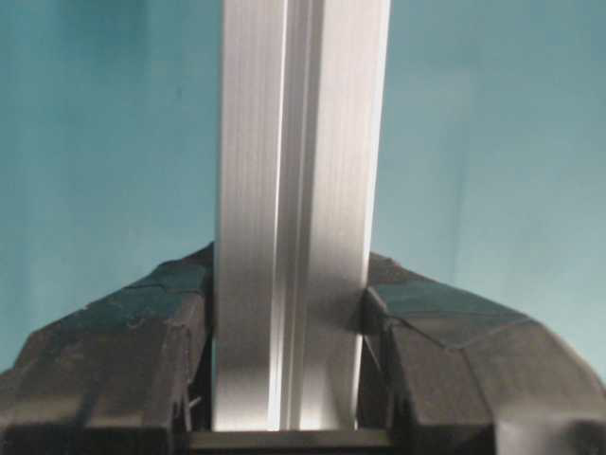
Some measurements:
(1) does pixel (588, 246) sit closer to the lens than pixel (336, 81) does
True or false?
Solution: false
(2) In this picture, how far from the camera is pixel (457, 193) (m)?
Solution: Maybe 0.451 meters.
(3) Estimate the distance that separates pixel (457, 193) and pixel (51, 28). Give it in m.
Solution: That's roughly 0.312 meters.
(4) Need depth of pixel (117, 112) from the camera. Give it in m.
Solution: I'd say 0.426 meters.
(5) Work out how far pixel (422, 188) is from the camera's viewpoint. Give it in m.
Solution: Roughly 0.450 meters.
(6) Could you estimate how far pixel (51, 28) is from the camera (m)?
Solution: I'd estimate 0.412 meters.
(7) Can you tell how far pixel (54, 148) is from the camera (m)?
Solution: It's 0.428 meters away.
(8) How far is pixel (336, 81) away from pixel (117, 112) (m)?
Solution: 0.344 meters or so.
